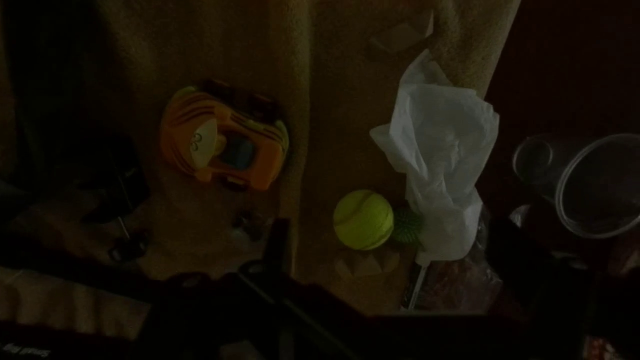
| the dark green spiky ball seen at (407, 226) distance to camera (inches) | 15.4 |
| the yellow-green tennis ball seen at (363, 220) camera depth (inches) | 14.0 |
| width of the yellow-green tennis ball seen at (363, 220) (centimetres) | 6.1 |
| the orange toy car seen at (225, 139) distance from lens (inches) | 13.0 |
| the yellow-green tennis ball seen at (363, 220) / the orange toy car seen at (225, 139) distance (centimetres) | 14.9 |
